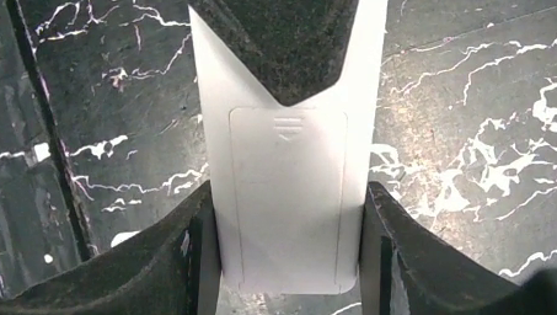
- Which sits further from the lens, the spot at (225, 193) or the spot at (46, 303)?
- The spot at (225, 193).
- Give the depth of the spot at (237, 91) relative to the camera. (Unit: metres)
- 0.105 m.
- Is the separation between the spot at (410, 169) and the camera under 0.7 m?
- Yes.
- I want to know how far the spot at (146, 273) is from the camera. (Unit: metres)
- 0.084 m.
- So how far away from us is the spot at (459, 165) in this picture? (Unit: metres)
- 0.343 m.
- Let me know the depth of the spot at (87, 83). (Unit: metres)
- 0.369 m.
